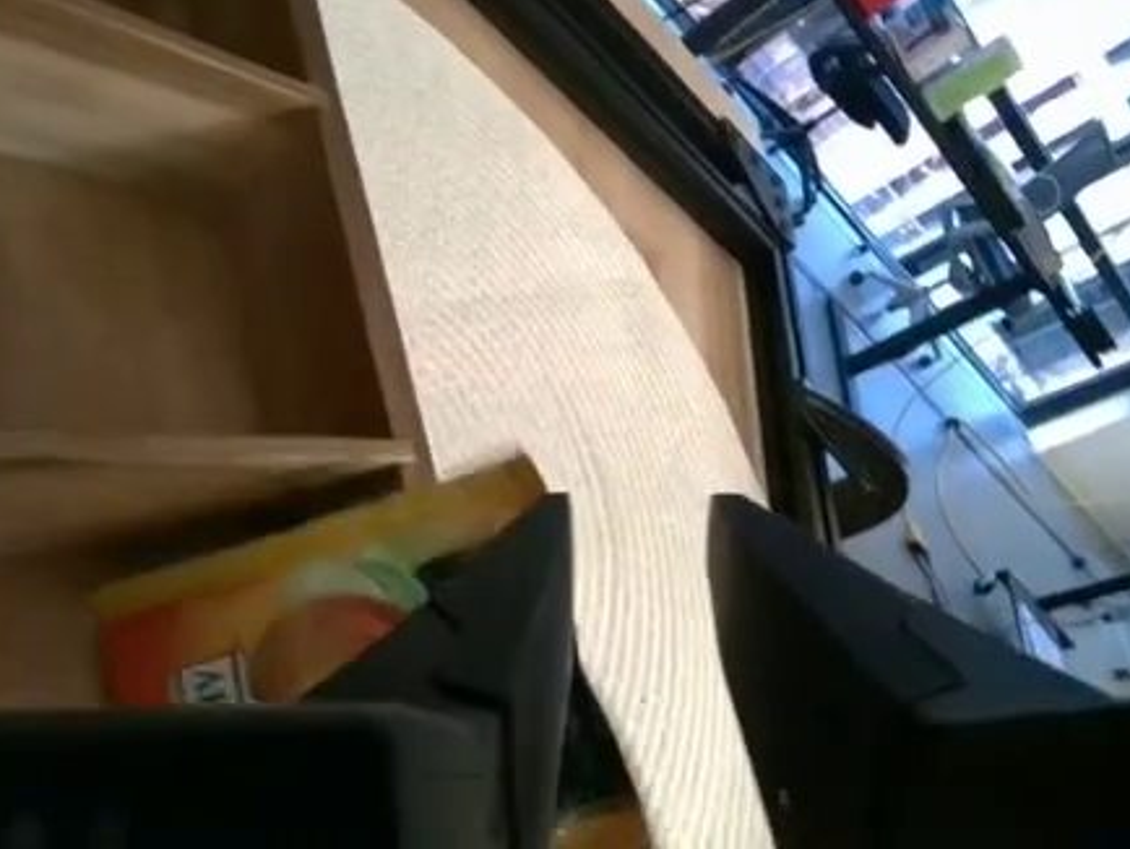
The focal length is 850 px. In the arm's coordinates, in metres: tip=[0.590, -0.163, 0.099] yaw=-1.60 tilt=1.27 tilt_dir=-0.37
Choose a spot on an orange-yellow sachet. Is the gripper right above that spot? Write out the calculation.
Orange-yellow sachet: pixel (311, 600)
Going straight down, the gripper lands at: (252, 727)
Gap right in the picture ~ -0.016 m, ignoring height (the point only appears right of the landing spot because of the viewpoint)
Gap up in the picture ~ 0.004 m
Picture right, in the arm's axes = (cos(yaw), sin(yaw)) = (cos(-1.60), sin(-1.60)) = (-0.029, -1.000)
Picture up, in the arm's axes = (-sin(yaw), cos(yaw)) = (1.000, -0.029)
Move = gap right * picture right + gap up * picture up = -0.016 * (-0.029, -1.000) + 0.004 * (1.000, -0.029) = (0.004, 0.016) m
Goal = tip + move = (0.590, -0.163) + (0.004, 0.016) = (0.594, -0.147) m
Distance to move = sqrt(0.004**2 + 0.016**2) = 0.016 m
Lined up (within 0.02 m)? 0.016 < 0.02, so yes
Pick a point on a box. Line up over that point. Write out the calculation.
Box: pixel (118, 225)
Going straight down, the gripper lands at: (252, 727)
Gap right in the picture ~ -0.064 m
Gap up in the picture ~ 0.077 m
Picture right, in the arm's axes = (cos(yaw), sin(yaw)) = (cos(-1.60), sin(-1.60)) = (-0.029, -1.000)
Picture up, in the arm's axes = (-sin(yaw), cos(yaw)) = (1.000, -0.029)
Move = gap right * picture right + gap up * picture up = -0.064 * (-0.029, -1.000) + 0.077 * (1.000, -0.029) = (0.079, 0.062) m
Goal = tip + move = (0.590, -0.163) + (0.079, 0.062) = (0.669, -0.101) m
Distance to move = sqrt(0.079**2 + 0.062**2) = 0.100 m
Lined up before the move (within 0.02 m)? 0.100 >= 0.02, so no
